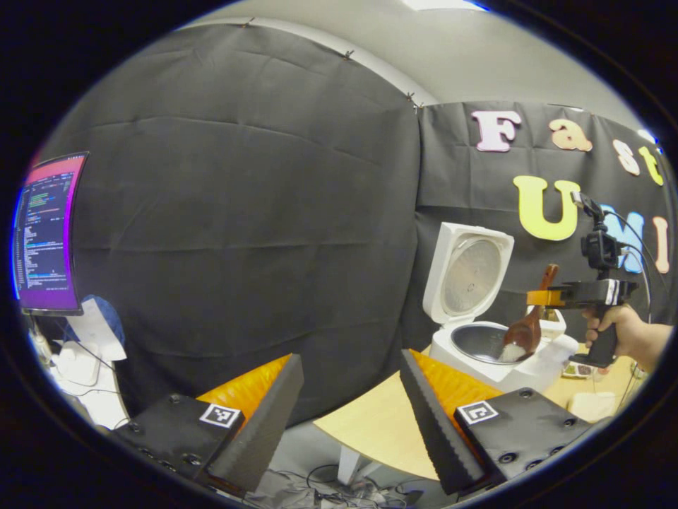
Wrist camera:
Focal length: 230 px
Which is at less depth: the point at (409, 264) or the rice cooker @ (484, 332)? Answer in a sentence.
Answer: Of the two, the point at (409, 264) and the rice cooker @ (484, 332), the one nearest the camera is the rice cooker @ (484, 332).
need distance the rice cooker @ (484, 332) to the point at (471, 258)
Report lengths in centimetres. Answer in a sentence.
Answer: The actual distance between the rice cooker @ (484, 332) and the point at (471, 258) is close to 23.9 centimetres.
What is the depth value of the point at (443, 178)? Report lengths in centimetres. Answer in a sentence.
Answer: In camera coordinates, the point at (443, 178) has a depth of 107.8 centimetres.
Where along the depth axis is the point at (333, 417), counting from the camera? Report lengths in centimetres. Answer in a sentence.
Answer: The point at (333, 417) has a depth from the camera of 32.8 centimetres.
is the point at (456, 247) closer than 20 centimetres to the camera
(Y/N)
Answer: N
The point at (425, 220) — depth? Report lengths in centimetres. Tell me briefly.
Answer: The point at (425, 220) is at a depth of 114.6 centimetres.
